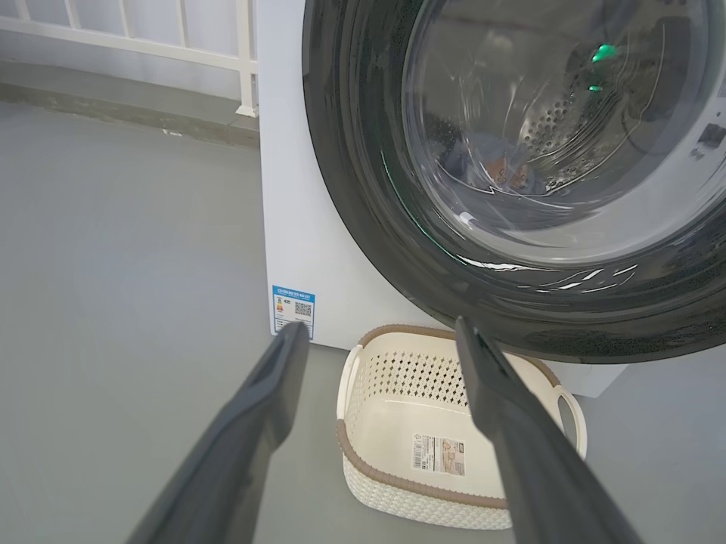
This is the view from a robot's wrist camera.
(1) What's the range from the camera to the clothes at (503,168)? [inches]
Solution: 16.4 inches
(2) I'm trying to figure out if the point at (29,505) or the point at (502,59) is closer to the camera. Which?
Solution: the point at (502,59)
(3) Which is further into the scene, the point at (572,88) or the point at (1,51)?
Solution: the point at (1,51)
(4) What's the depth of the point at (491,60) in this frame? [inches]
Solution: 13.9 inches
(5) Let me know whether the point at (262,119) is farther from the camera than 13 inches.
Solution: yes
